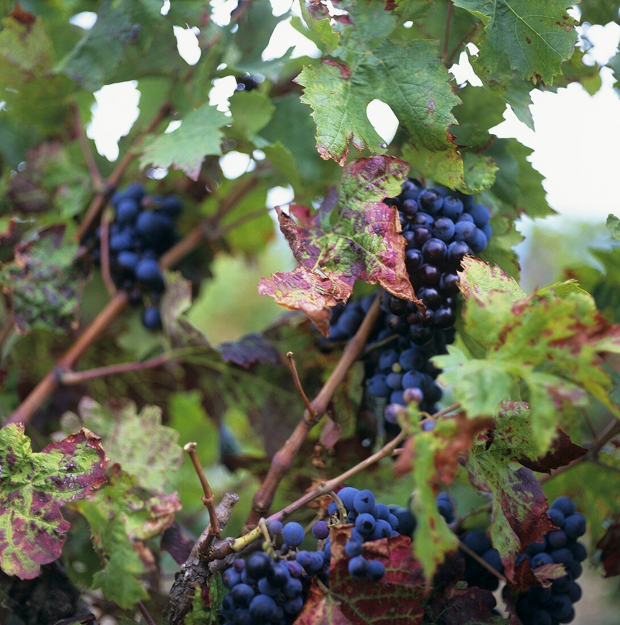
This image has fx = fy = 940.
[request] Give the depth of the bunch of dark grapes located at (431, 284) relative to the camera.
[reply] 62.0 cm
[request] Please tell me the depth of the green grape leaf located at (344, 244) as seen from the camera.
[reply] 62.9 cm
[request] Depth to the spot at (218, 182), please.
[reply] 86.3 cm
[request] What is the distance between the camera and the spot at (69, 474)?
[reply] 60.4 cm
[request] i need the depth for the spot at (159, 470)
[reply] 71.3 cm
